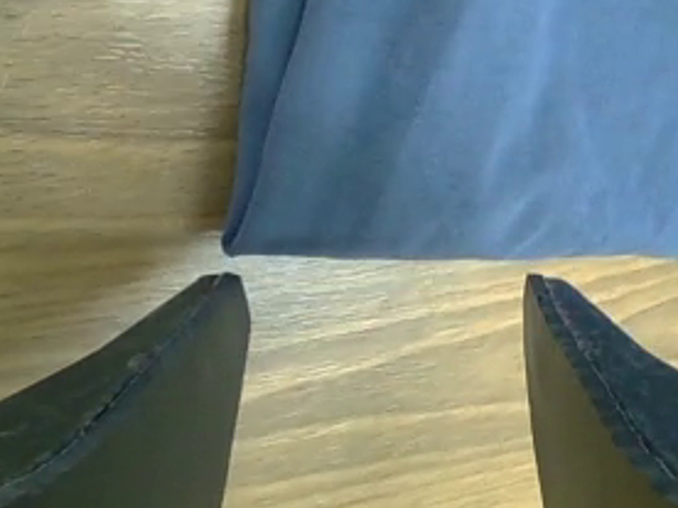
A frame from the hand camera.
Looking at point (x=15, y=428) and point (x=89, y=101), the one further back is point (x=89, y=101).
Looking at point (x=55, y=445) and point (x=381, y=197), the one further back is point (x=381, y=197).
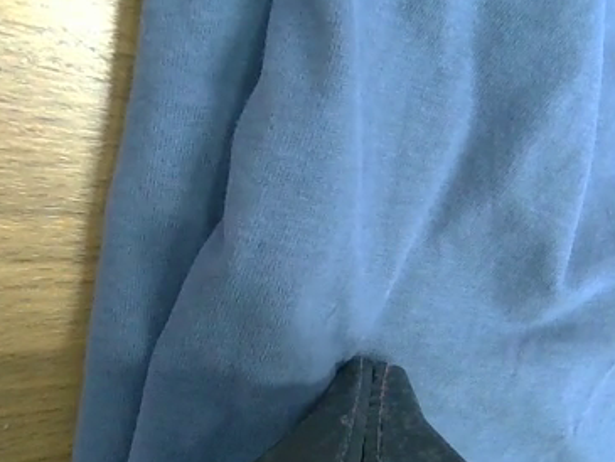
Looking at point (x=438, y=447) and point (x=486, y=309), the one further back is point (x=486, y=309).
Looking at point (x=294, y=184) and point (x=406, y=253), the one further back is point (x=406, y=253).
